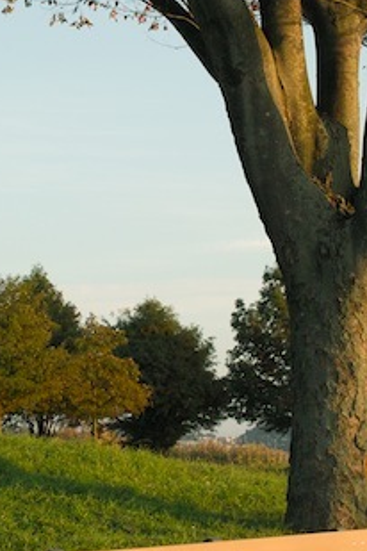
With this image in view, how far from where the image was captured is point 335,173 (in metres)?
11.3

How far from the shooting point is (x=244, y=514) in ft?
39.7

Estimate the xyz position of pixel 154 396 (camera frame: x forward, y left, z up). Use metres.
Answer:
(64.25, 1.39, -5.66)

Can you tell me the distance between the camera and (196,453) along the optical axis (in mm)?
33481

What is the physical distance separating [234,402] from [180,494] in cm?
5100

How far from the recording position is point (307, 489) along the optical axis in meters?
10.8

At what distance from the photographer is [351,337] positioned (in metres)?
10.7

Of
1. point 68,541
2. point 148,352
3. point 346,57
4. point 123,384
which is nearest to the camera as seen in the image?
point 68,541

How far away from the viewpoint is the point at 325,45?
39.5 ft

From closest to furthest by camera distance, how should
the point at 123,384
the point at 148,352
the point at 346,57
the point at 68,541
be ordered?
1. the point at 68,541
2. the point at 346,57
3. the point at 123,384
4. the point at 148,352

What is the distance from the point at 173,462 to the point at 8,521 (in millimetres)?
5292

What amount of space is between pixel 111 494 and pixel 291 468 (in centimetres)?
195

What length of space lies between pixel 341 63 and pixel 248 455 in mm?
19399

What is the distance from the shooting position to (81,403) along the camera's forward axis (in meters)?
52.4

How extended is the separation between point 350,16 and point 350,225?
2.23m

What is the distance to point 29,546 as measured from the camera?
32.1ft

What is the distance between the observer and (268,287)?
62454 mm

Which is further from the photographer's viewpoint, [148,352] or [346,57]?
[148,352]

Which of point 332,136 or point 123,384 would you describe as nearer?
point 332,136

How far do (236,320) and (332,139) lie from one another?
176ft

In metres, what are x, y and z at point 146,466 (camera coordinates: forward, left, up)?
(14.45, 0.39, -2.00)

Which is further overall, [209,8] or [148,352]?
[148,352]

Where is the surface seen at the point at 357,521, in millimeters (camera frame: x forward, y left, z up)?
(10694, -1333, -1889)
